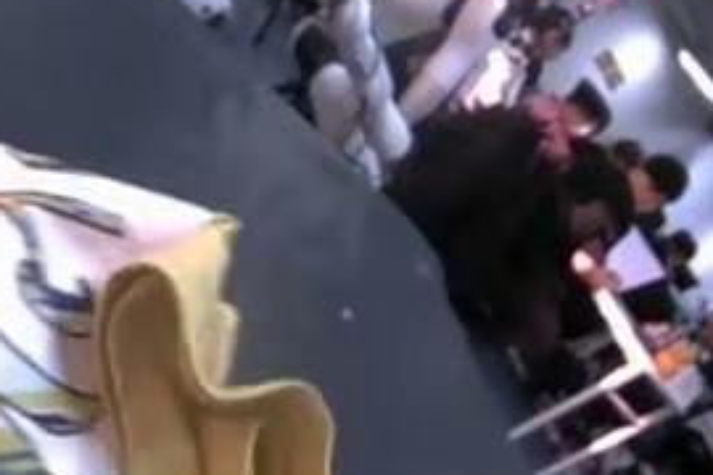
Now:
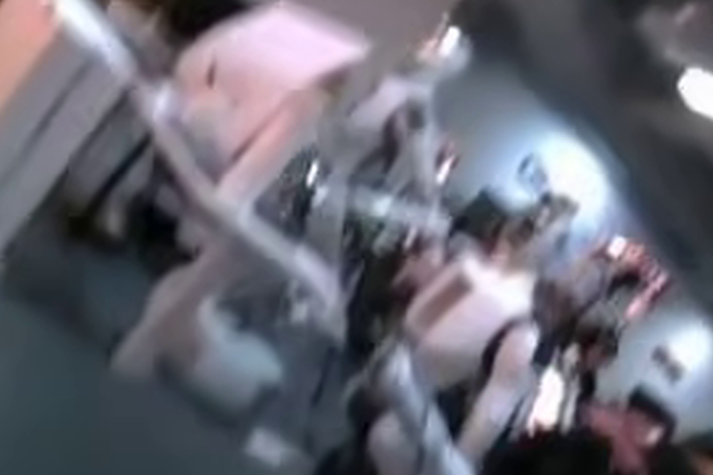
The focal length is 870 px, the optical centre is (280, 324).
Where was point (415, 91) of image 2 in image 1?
out of view
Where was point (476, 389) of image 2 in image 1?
[428, 49]
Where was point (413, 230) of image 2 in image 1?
out of view
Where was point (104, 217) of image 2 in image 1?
out of view
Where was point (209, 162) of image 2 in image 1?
out of view
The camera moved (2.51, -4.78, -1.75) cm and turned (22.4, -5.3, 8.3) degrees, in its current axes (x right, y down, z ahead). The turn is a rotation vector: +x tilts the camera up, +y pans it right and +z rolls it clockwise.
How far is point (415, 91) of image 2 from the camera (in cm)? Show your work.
Match in image 1: out of view, so can't triangulate
Depth ≈ 299.3 cm
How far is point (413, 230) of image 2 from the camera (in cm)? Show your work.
Match in image 1: out of view, so can't triangulate
Depth ≈ 295.6 cm
